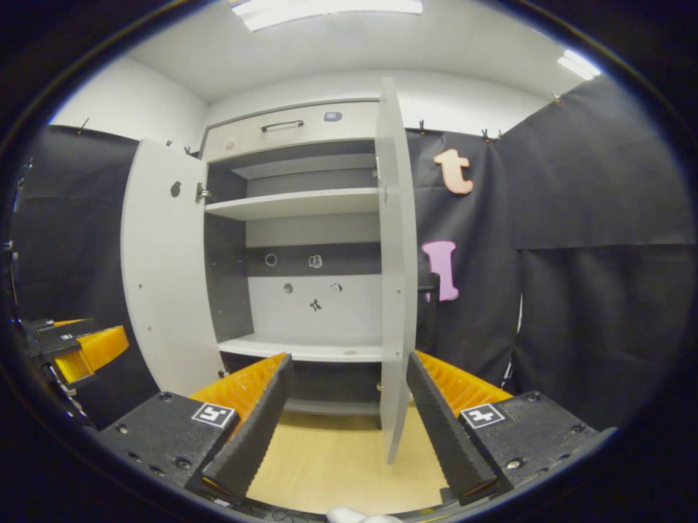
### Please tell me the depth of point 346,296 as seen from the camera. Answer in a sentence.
The distance from the camera to point 346,296 comes out to 86.3 cm.

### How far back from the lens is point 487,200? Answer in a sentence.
From the lens, point 487,200 is about 102.3 cm away.

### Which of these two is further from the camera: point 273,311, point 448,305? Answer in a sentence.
Between point 448,305 and point 273,311, the one that lies farther from the camera is point 448,305.

